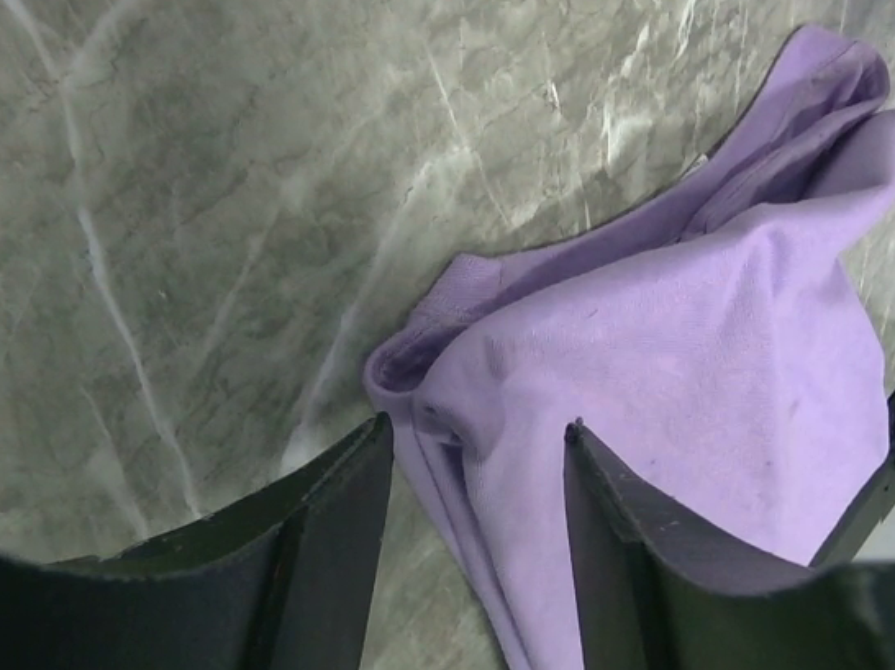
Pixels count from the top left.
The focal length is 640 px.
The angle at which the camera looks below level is 51°.
